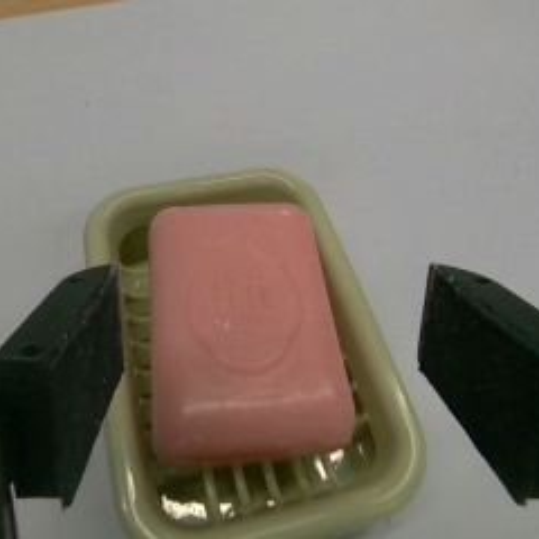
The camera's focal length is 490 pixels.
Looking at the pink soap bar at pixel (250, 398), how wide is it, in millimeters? 51 mm
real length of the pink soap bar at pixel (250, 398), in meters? 0.076 m
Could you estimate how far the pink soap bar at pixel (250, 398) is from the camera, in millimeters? 123 mm
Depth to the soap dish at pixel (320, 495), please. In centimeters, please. 12.6 cm
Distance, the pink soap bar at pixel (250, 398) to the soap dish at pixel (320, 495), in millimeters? 32 mm
